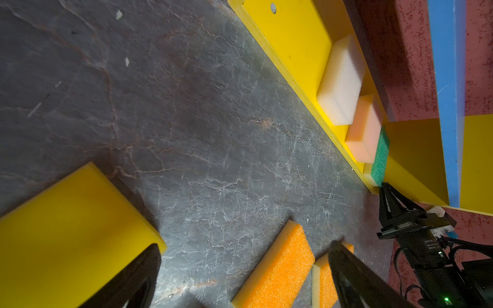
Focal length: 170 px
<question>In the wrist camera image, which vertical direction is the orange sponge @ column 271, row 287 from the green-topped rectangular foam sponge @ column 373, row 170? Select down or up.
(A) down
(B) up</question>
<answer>A</answer>
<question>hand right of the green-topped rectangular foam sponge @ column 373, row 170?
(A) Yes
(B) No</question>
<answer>B</answer>
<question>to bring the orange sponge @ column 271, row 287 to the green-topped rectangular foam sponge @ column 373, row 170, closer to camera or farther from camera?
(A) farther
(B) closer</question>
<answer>A</answer>
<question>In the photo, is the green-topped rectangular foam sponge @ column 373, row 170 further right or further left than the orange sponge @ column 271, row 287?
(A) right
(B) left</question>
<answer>A</answer>
